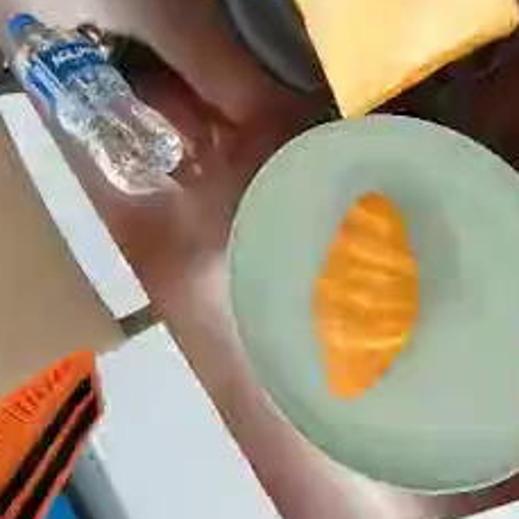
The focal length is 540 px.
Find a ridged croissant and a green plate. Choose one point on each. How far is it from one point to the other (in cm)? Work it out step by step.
Ridged croissant: pixel (366, 291), depth ~ 33.9 cm
Green plate: pixel (440, 427), depth ~ 36.7 cm
Offset in the image plane ~ 10.9 cm
Depth offset = 36.7 - 33.9 = 2.8 cm
Total distance = sqrt(offset in the image plane**2 + depth offset**2) = sqrt(10.9**2 + 2.8**2) = 11.3 cm
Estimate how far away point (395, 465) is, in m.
0.39
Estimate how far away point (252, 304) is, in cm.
43.0
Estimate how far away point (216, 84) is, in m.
0.43
